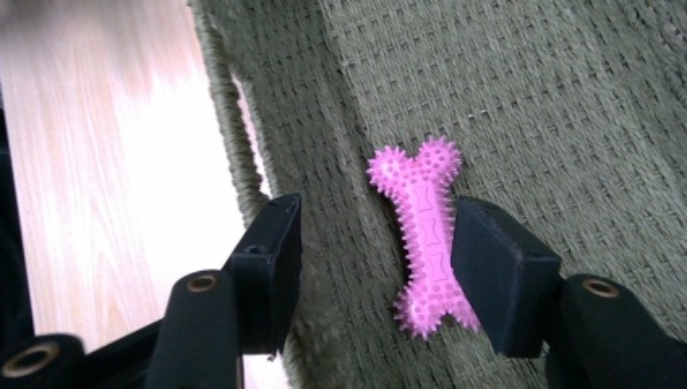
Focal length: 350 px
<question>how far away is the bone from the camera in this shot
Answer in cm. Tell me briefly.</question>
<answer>The depth is 20.3cm.</answer>
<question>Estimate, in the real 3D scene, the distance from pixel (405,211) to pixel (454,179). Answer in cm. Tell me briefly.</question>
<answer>Roughly 4.9cm in a straight line.</answer>
